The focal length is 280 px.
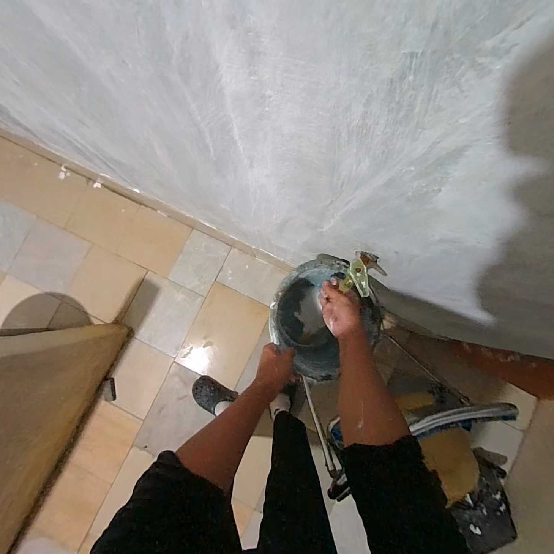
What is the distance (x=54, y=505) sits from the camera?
125.0 cm

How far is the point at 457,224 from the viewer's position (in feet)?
1.00

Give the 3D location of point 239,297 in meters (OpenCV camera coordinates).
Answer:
(-0.172, 0.094, 1.298)

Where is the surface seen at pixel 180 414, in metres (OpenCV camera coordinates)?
(-0.432, 0.620, 1.263)

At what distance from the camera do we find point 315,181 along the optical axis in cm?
35.5

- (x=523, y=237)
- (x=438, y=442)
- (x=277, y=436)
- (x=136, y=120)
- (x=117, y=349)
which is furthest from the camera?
(x=117, y=349)

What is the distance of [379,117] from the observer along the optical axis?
0.21m

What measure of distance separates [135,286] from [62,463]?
0.87 metres

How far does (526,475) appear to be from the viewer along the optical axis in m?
1.16

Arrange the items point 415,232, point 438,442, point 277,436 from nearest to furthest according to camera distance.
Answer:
point 415,232 < point 438,442 < point 277,436

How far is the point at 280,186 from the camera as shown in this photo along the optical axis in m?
0.42

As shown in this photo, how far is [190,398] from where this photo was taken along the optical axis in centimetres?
127.3

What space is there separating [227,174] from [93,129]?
373 mm

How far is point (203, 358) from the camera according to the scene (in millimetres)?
1283

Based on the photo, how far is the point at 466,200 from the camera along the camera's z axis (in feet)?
0.85

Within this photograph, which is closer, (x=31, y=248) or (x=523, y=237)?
(x=523, y=237)

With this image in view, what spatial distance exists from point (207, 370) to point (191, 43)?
48.81 inches

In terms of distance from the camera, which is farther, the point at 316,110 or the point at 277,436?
the point at 277,436

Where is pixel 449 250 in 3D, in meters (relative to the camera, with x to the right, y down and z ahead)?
(0.226, -0.034, 0.369)

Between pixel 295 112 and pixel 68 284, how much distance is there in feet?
5.04

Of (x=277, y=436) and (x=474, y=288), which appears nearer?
(x=474, y=288)

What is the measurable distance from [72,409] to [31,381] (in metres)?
0.40

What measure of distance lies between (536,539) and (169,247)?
6.313 feet
